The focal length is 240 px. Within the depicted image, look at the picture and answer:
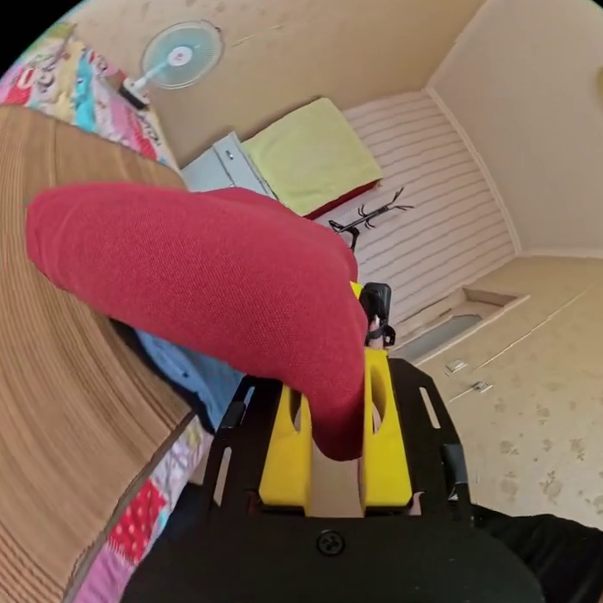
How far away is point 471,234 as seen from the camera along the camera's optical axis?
2.26m

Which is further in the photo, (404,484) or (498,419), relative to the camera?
(498,419)

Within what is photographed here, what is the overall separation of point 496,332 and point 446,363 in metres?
0.45

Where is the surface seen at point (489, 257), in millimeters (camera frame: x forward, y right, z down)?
(2271, 2117, -617)

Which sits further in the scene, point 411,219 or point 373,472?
point 411,219

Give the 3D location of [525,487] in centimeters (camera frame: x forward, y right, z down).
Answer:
(38.5, 70.3, 55.5)

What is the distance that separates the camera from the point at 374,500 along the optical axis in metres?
0.05

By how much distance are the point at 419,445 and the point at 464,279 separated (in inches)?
114.27

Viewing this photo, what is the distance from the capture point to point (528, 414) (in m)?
0.63

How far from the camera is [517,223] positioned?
2071 millimetres

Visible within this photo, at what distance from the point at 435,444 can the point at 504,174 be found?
318.1 centimetres

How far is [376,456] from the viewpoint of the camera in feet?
0.20

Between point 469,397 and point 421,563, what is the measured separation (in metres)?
1.34

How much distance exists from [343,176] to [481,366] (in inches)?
72.03

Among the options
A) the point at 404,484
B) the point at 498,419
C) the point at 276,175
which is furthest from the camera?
the point at 276,175

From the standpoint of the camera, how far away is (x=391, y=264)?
236.9 cm

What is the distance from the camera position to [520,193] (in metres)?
1.82

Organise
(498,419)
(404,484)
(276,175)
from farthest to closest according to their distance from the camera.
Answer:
(276,175) > (498,419) > (404,484)

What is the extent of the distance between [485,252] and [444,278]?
24.80 inches

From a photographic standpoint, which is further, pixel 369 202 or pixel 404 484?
pixel 369 202

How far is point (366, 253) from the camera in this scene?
7.719 ft

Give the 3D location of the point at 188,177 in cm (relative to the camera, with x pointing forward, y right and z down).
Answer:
(187.4, -97.4, -107.3)

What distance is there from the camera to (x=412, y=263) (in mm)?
2357
